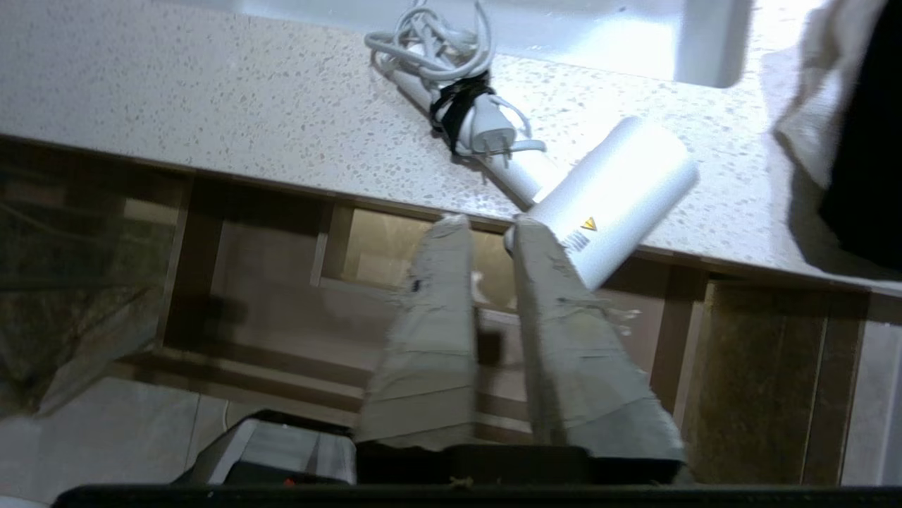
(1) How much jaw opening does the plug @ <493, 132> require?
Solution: The plug @ <493, 132> measures 3.0 cm across.
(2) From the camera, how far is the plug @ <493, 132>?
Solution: From the look of it, the plug @ <493, 132> is 33.9 cm from the camera.
